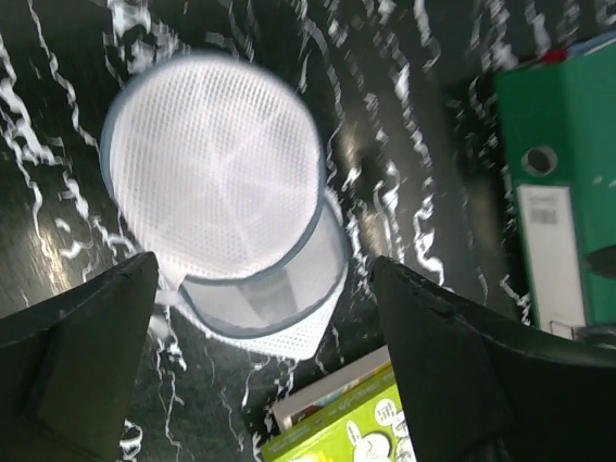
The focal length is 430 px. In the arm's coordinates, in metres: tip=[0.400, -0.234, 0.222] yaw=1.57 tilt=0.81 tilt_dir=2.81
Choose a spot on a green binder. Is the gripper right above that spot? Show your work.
Green binder: pixel (558, 108)
Where the gripper would land: (199, 210)
Offset right in the picture ≈ 0.313 m
Offset up in the picture ≈ 0.082 m
Picture right, in the arm's axes = (cos(yaw), sin(yaw)) = (cos(1.57), sin(1.57)) = (0.001, 1.000)
Picture up, in the arm's axes = (-sin(yaw), cos(yaw)) = (-1.000, 0.001)
Move = offset right × picture right + offset up × picture up = 0.313 × (0.001, 1.000) + 0.082 × (-1.000, 0.001) = (-0.082, 0.313) m
Target = tip + move = (0.400, -0.234) + (-0.082, 0.313) = (0.318, 0.079) m
Distance to move = √((-0.082)² + 0.313²) = 0.324 m
Lined up (within 0.02 m)? 0.324 ≥ 0.02, so no
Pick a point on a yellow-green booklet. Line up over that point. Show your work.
Yellow-green booklet: pixel (361, 428)
Where the gripper would land: (199, 210)
Offset right in the picture ≈ 0.143 m
Offset up in the picture ≈ -0.202 m
Picture right, in the arm's axes = (cos(yaw), sin(yaw)) = (cos(1.57), sin(1.57)) = (0.001, 1.000)
Picture up, in the arm's axes = (-sin(yaw), cos(yaw)) = (-1.000, 0.001)
Move = offset right × picture right + offset up × picture up = 0.143 × (0.001, 1.000) + (-0.202) × (-1.000, 0.001) = (0.202, 0.143) m
Target = tip + move = (0.400, -0.234) + (0.202, 0.143) = (0.602, -0.091) m
Distance to move = √(0.202² + 0.143²) = 0.247 m
Lined up to begin with (within 0.02 m)? 0.247 ≥ 0.02, so no
